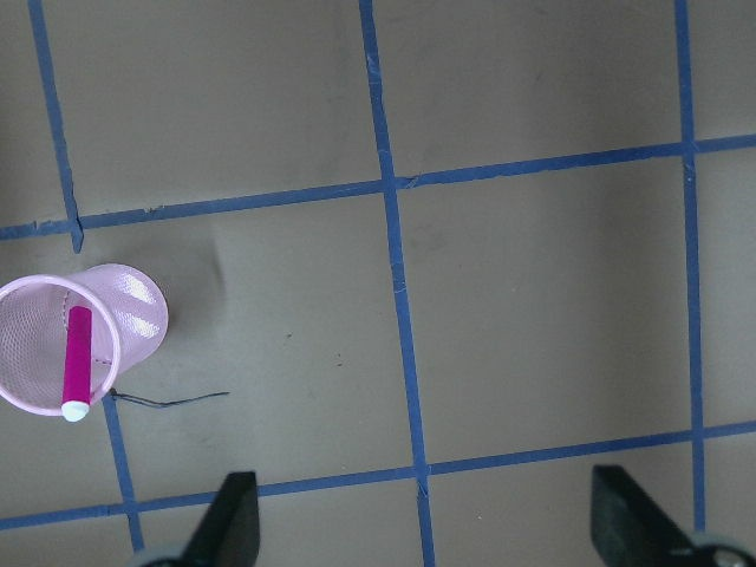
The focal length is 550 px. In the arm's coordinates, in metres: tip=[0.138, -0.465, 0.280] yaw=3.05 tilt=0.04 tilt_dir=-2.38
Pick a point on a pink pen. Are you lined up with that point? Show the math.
Pink pen: pixel (77, 377)
Going straight down, the gripper lands at: (387, 326)
Offset right in the picture ≈ -0.200 m
Offset up in the picture ≈ -0.010 m
Picture right, in the arm's axes = (cos(yaw), sin(yaw)) = (cos(3.05), sin(3.05)) = (-0.996, 0.091)
Picture up, in the arm's axes = (-sin(yaw), cos(yaw)) = (-0.091, -0.996)
Move = offset right · picture right + offset up · picture up = -0.200 · (-0.996, 0.091) + (-0.010) · (-0.091, -0.996) = (0.200, -0.008) m
Goal = tip + move = (0.138, -0.465) + (0.200, -0.008) = (0.338, -0.473) m
Distance to move = √(0.200² + (-0.008)²) = 0.200 m
Lined up (within 0.02 m)? 0.200 ≥ 0.02, so no
